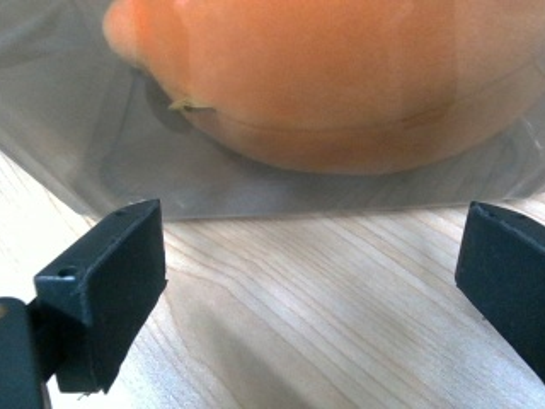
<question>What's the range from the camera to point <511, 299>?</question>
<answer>I'd say 7.4 cm.</answer>
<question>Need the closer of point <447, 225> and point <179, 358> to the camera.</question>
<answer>Point <179, 358>, it seems.</answer>
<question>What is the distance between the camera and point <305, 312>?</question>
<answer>It's about 12.0 cm away.</answer>
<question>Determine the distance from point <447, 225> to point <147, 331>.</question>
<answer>I'd say 11.1 cm.</answer>
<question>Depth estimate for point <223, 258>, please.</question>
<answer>Point <223, 258> sits about 13.2 cm away.</answer>
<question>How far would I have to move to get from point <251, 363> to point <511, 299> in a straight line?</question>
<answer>roughly 7.3 cm</answer>
